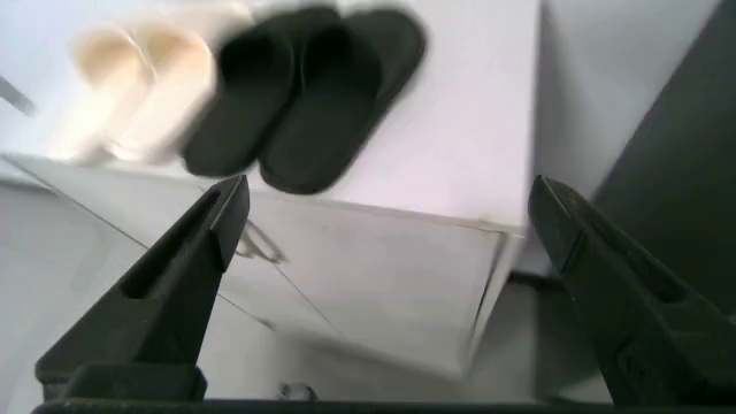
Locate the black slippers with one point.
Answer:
(301, 98)

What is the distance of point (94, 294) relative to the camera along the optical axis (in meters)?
1.085

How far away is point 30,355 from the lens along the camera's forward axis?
3.329ft
